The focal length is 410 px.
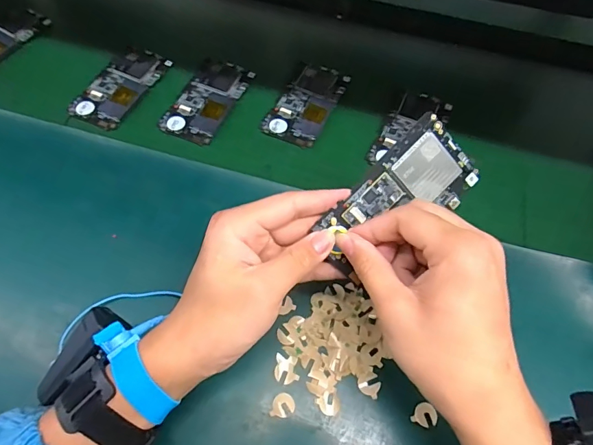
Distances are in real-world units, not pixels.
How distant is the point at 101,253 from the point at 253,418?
0.203 metres

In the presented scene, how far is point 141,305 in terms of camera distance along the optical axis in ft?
1.199

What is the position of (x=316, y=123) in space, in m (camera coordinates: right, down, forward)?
(0.022, -0.110, 0.456)

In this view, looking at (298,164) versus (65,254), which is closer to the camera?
(65,254)

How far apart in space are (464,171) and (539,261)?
0.145 m

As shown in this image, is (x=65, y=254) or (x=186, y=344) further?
(x=65, y=254)

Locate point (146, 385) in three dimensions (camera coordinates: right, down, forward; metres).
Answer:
(-0.091, 0.099, 0.252)

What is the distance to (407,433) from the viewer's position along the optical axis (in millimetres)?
318

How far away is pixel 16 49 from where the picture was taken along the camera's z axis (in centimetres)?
51.8

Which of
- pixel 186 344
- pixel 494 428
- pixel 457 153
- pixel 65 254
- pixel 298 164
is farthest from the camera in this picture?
pixel 298 164

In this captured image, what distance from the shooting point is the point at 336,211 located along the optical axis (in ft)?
0.961

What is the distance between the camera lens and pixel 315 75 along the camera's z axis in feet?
1.647

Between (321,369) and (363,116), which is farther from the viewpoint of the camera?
(363,116)

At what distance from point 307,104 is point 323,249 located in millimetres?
245

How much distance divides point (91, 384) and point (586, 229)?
45.5 centimetres

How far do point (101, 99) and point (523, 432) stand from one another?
0.497 meters

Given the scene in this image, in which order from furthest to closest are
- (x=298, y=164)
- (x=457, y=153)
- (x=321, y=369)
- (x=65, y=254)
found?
1. (x=298, y=164)
2. (x=65, y=254)
3. (x=321, y=369)
4. (x=457, y=153)

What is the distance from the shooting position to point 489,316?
0.223m

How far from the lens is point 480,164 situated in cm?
44.6

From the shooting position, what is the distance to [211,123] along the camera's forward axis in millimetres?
461

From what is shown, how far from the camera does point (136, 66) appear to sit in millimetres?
499

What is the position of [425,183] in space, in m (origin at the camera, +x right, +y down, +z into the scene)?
(0.094, -0.028, 0.300)

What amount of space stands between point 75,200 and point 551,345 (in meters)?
0.459
